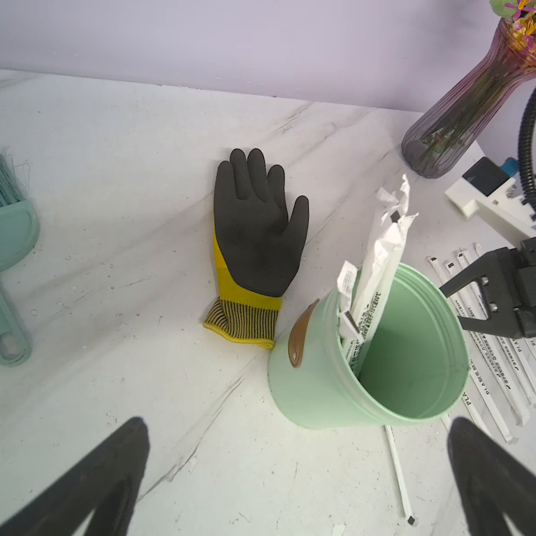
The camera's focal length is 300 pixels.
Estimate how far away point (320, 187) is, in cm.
44.8
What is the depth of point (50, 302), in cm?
26.7
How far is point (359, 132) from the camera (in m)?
0.54
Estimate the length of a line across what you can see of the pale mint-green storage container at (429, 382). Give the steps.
Actual size ≈ 17.9 cm
Edge pixels: (272, 395), (460, 325)
Apparent size = √((460 − 272)² + (395 − 325)²) = 201 px
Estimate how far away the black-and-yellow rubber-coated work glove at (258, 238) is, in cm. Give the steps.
Actual size ≈ 22.1 cm
Edge pixels: (250, 343), (264, 161)
Apparent size = √((264 − 250)² + (343 − 161)²) = 183 px
Distance from the camera = focal length × actual size / apparent size = 300 × 22.1 / 183 = 36.2 cm
